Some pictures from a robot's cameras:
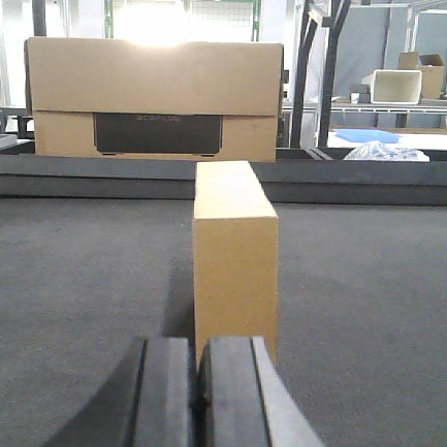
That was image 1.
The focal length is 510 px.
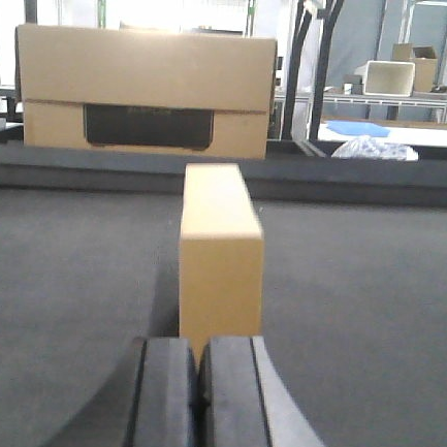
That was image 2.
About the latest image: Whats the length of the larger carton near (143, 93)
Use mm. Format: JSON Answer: {"estimate_mm": 489}
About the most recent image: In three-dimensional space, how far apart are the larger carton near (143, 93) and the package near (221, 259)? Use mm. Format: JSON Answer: {"estimate_mm": 698}
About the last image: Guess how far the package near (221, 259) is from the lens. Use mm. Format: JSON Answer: {"estimate_mm": 329}
